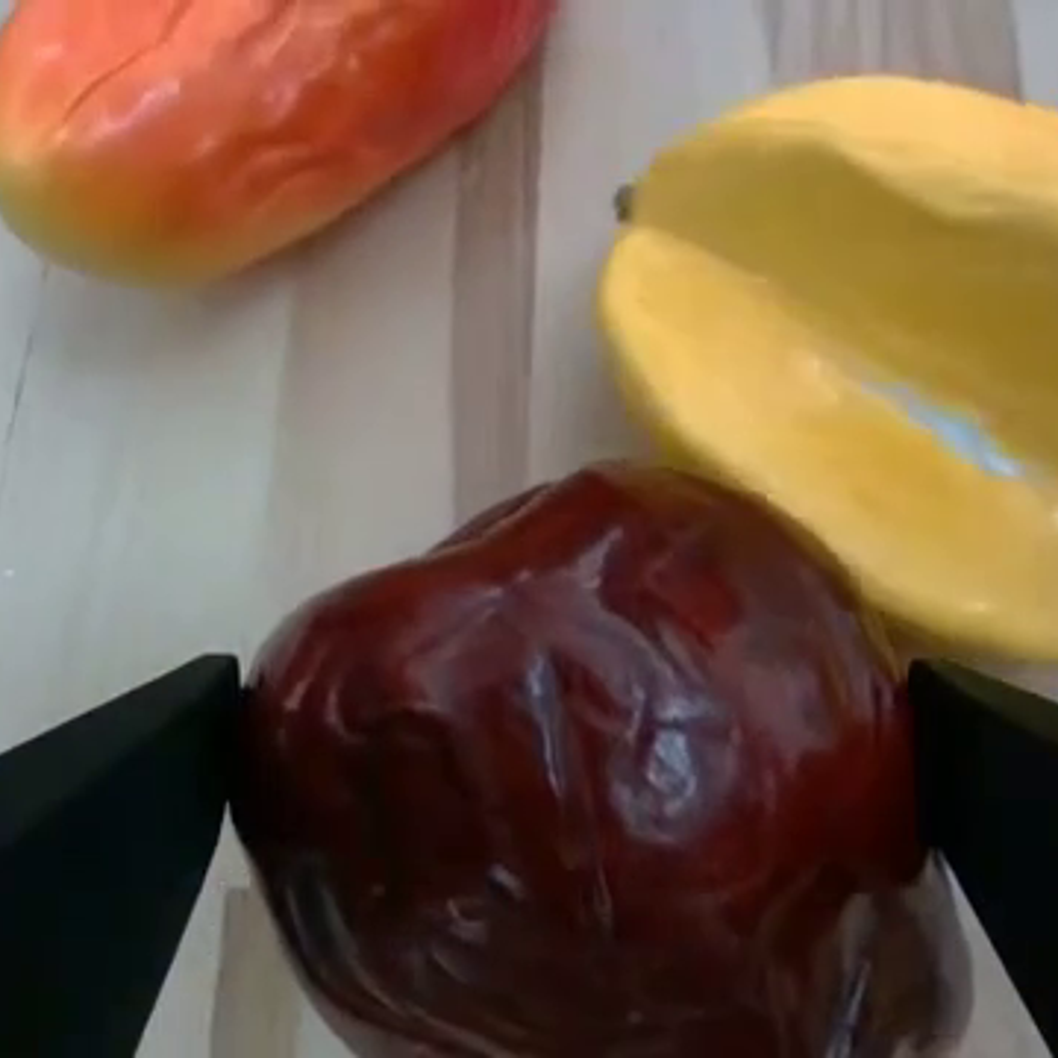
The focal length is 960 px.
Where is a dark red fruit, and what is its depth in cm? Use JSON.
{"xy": [580, 771], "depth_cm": 8.1}
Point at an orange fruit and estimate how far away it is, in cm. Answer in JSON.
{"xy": [236, 119], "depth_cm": 12.8}
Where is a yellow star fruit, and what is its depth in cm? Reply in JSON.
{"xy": [1003, 412], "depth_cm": 10.8}
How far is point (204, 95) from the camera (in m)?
0.125
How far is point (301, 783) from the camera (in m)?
0.090
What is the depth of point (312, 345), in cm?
15.9
